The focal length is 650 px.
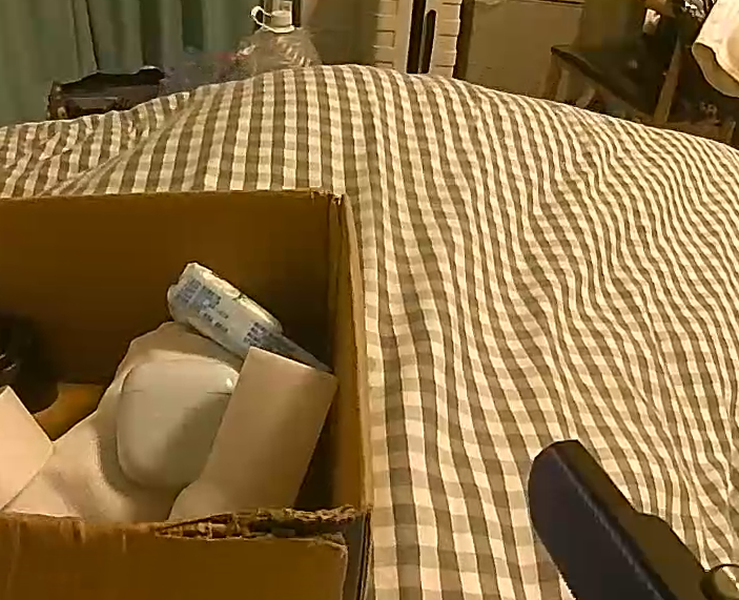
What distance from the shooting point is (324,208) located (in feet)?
0.954

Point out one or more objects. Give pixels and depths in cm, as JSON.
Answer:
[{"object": "checked bedspread", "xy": [634, 305], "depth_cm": 51.6}, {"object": "wrapped packet", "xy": [219, 307], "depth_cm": 24.9}, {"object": "cardboard box", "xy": [161, 573], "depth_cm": 13.2}, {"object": "pale blue case", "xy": [177, 420], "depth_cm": 22.3}, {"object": "white bottle", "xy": [266, 436], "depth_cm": 20.4}]

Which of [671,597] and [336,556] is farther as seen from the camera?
[336,556]

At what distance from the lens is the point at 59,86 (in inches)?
79.95

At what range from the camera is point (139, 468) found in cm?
21.9

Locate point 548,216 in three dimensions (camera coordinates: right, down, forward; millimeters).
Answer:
(164, -73, 574)

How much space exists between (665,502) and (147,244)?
0.332 metres

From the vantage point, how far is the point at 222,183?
0.471 meters

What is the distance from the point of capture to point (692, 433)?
44.2 cm

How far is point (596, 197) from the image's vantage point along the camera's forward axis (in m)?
0.619

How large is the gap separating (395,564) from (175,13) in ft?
7.878

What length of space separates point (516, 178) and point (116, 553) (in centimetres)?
53.0

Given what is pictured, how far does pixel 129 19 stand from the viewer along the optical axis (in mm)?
2179

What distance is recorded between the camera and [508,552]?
271 millimetres

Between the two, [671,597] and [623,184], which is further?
[623,184]

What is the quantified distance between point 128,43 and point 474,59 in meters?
1.306

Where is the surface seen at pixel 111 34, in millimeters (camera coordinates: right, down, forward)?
(-964, -1019, 2194)

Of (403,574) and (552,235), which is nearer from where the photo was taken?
(403,574)
